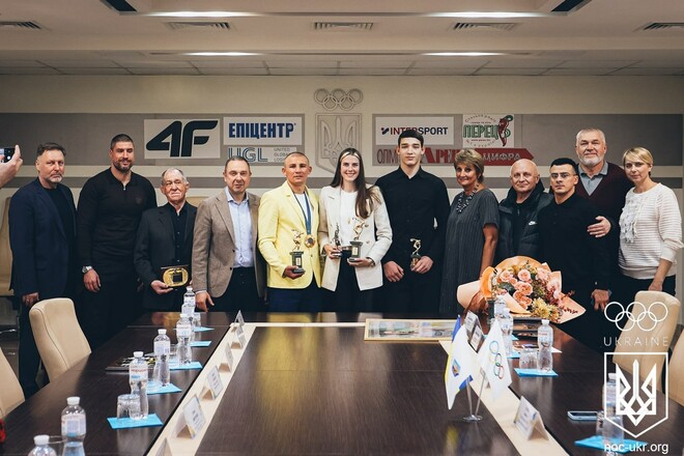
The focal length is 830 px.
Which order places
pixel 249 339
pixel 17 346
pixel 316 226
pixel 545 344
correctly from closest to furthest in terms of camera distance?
pixel 545 344 → pixel 249 339 → pixel 316 226 → pixel 17 346

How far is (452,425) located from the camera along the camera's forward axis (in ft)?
8.46

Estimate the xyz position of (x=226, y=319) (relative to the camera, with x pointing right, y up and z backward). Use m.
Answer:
(-0.66, -0.53, -4.75)

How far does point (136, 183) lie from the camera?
20.6 ft

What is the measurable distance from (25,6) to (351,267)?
347 centimetres

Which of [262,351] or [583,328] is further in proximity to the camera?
[583,328]

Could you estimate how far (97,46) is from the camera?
26.2 ft

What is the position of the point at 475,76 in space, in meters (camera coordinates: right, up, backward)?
(1.52, 1.74, -9.47)

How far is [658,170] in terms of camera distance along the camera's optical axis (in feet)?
31.3

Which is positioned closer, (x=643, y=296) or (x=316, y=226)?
(x=643, y=296)

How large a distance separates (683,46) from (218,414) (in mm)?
6789

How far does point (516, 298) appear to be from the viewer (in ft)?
13.9

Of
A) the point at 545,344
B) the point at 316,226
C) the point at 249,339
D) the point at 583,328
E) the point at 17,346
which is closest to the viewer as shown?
the point at 545,344

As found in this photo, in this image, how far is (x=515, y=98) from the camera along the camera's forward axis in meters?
9.52

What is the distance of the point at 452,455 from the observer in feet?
7.48

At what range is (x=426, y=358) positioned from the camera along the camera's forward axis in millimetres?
3646

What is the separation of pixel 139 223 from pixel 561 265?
9.97 feet

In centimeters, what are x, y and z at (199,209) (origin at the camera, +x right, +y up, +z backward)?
(-101, 13, -586)

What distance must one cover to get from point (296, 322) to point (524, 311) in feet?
4.17

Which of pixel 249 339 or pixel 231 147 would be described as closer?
pixel 249 339

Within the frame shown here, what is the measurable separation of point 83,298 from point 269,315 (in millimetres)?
1997

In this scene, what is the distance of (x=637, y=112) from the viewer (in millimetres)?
9539

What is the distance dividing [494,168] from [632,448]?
748 centimetres
